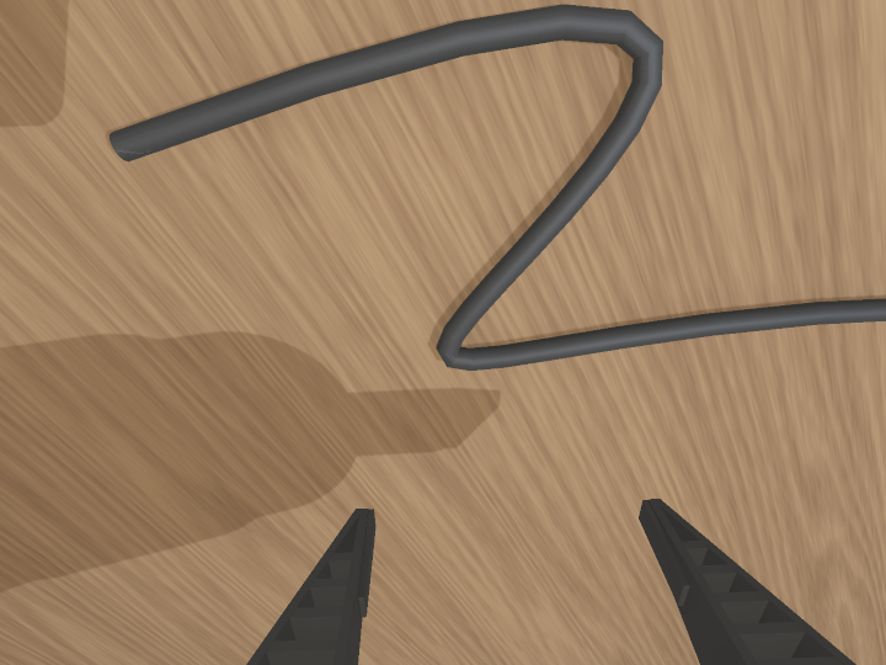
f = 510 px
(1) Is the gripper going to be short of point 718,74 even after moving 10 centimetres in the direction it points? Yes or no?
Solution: No.
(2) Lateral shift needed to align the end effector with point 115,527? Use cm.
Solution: 12.9 centimetres left.
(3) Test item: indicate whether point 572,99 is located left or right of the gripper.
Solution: Right.
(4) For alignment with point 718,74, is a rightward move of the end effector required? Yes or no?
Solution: Yes.
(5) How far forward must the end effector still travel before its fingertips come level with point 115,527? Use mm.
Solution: 46 millimetres.
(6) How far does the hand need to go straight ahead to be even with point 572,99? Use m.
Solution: 0.052 metres.
